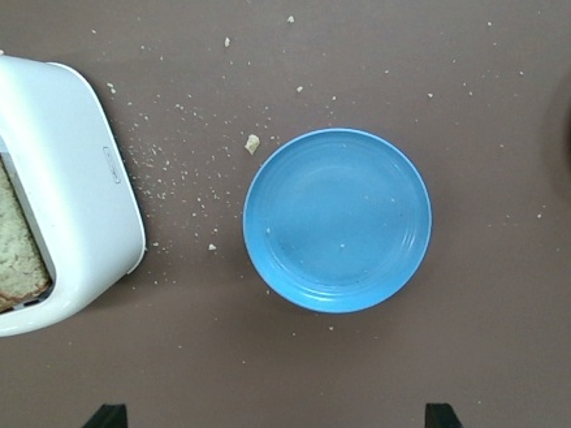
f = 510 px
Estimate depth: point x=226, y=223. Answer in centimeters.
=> I'd say 55.6cm.
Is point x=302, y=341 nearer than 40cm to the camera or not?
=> nope
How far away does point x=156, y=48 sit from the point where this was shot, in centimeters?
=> Point x=156, y=48 sits about 52.3cm away.
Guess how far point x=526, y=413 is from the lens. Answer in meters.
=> Somewhere near 0.588m.
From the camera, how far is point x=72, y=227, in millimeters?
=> 402mm, roughly.
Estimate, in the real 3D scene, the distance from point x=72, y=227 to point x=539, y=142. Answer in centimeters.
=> My estimate is 46.5cm.
